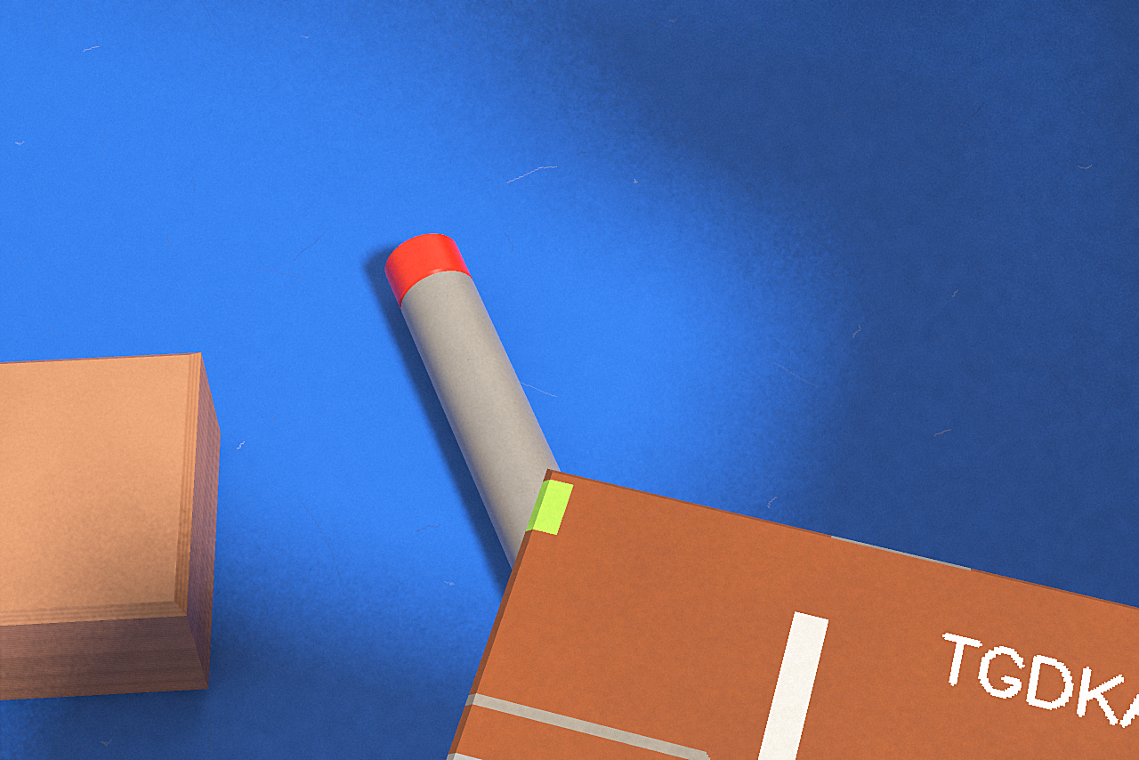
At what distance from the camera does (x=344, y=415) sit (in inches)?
16.75

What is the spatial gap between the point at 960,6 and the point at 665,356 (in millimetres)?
128

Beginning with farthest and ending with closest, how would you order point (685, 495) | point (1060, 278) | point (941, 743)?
point (1060, 278) > point (685, 495) > point (941, 743)

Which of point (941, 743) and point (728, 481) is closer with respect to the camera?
point (941, 743)

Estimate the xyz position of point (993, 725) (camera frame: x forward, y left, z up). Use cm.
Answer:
(19.9, -4.1, -3.3)

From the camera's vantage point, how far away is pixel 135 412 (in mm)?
388

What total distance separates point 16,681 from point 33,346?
0.085m

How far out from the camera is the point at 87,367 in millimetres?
394

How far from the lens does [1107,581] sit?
402 millimetres

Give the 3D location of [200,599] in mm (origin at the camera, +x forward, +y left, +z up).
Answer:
(382, 68, -40)

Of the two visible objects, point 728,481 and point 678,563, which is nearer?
point 678,563

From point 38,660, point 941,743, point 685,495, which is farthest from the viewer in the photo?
point 685,495

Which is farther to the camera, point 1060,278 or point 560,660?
point 1060,278

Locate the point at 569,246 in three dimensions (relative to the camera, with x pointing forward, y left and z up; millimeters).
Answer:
(452, 0, 29)

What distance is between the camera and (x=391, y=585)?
40.2 centimetres

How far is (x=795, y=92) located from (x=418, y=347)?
11.6 cm

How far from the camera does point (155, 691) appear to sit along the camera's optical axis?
386 millimetres

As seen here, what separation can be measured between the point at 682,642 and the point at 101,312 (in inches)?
10.42

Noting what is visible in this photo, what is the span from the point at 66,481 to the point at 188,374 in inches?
1.23

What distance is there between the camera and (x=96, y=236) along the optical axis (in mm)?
454

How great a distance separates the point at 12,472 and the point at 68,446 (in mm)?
11

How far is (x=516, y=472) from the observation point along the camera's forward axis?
398mm

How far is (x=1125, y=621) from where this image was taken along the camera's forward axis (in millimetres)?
205
